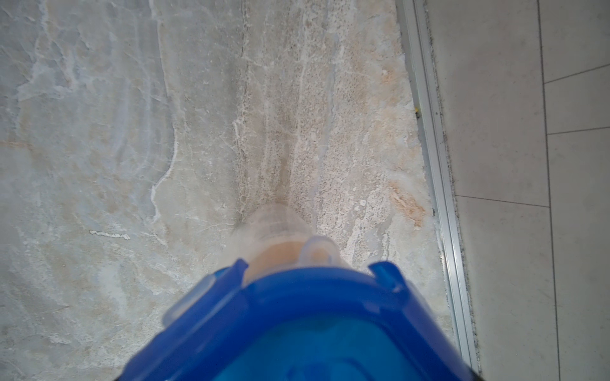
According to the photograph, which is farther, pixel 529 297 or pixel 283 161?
pixel 529 297

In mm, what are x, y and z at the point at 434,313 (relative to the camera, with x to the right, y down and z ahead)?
(155, 112, 236)

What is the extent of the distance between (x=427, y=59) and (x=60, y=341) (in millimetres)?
428

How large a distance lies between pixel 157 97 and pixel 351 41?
0.520 ft

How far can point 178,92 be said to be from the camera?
161 millimetres

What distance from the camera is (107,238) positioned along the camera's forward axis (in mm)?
167

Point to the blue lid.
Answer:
[297,330]

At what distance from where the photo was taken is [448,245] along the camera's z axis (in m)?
0.283

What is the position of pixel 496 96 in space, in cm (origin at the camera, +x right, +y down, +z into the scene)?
(18.7, -9.4, 19.8)

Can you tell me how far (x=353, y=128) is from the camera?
189 mm

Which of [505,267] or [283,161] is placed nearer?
[283,161]

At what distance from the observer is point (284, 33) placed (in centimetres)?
16.8

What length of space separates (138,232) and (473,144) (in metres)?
0.333

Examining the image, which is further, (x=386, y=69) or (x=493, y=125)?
(x=493, y=125)

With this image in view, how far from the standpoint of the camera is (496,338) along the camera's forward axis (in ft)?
0.920

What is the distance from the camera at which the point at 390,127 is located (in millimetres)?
195

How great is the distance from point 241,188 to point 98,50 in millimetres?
130

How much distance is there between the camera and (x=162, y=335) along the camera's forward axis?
80 mm
